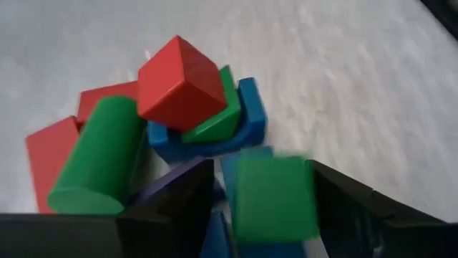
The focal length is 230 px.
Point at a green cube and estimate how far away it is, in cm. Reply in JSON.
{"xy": [275, 201], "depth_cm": 8.3}
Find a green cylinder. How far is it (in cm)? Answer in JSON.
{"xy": [89, 192], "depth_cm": 9.2}
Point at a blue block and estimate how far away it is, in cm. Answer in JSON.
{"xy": [172, 150], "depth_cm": 11.7}
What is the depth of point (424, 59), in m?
0.164
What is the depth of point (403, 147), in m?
0.135
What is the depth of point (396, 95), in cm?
15.2
